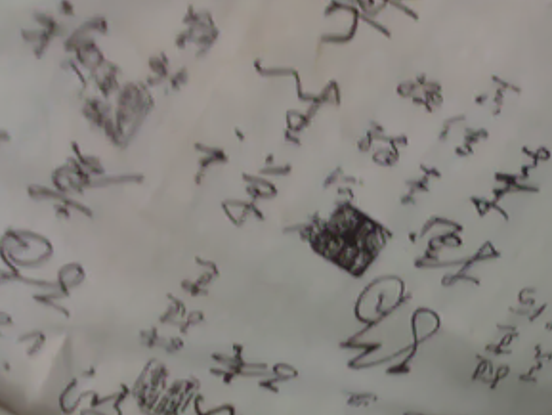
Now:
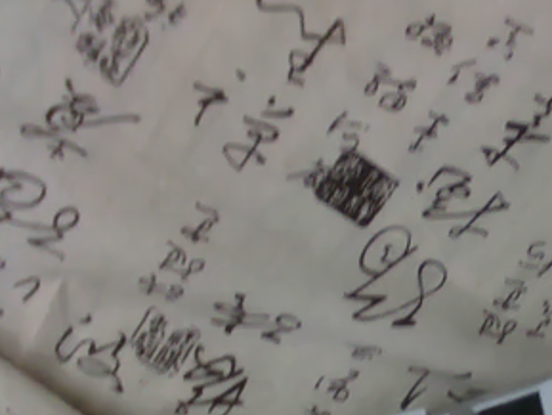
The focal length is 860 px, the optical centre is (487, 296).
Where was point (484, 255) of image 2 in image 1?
[476, 302]
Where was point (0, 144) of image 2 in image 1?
[9, 205]
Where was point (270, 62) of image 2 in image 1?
[267, 122]
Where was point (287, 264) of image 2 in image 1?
[285, 315]
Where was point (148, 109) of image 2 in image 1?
[151, 169]
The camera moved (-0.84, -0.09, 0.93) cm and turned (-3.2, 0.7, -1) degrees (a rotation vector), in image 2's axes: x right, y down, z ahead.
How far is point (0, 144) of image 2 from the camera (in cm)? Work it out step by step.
Match in image 1: (9, 205)
Lens distortion: small
Corrected for the turn = (9, 205) rotated by (3.2, -0.7, 1) degrees = (-7, 147)
Disparity in x = -7 - 0 = -7 px, too small to triangulate
Depth by eye: about 38.5 cm
